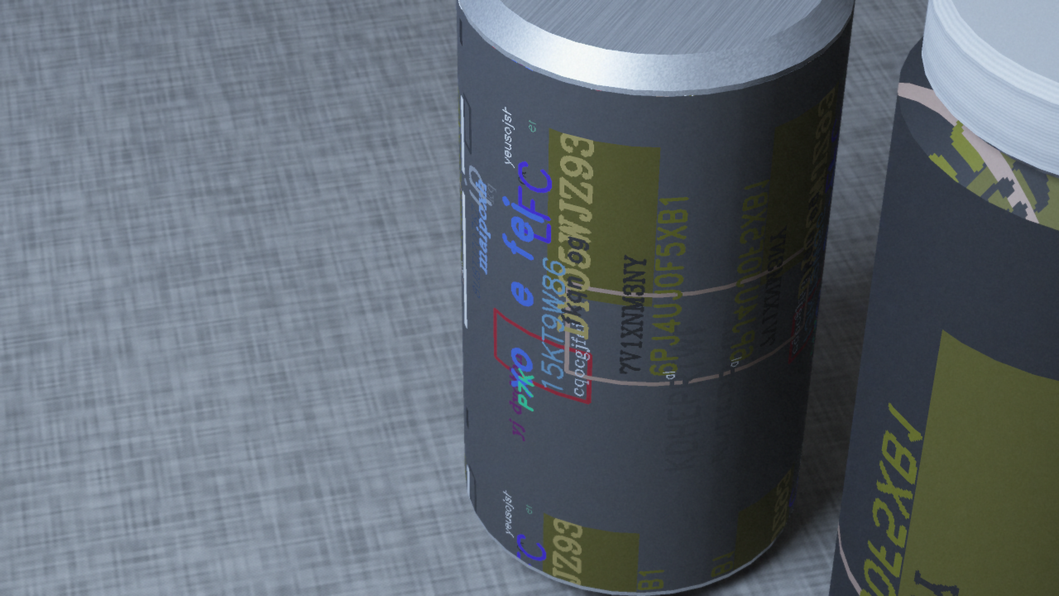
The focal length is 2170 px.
Give me the range from the camera to the point at (x=883, y=155). I need it in cm. Number only. 52.4
How far does the point at (x=380, y=492) lie from the point of view of this shot in cm? Number only. 43.5
Please report the distance between the lens and the point at (x=869, y=570). I need it in cm. Number only. 37.0
I need to know which is nearer the camera, the point at (x=535, y=454) or the point at (x=458, y=401). point at (x=535, y=454)
what's the real distance the point at (x=607, y=124) to the can at (x=642, y=276)
I need it in cm. Number only. 3.0
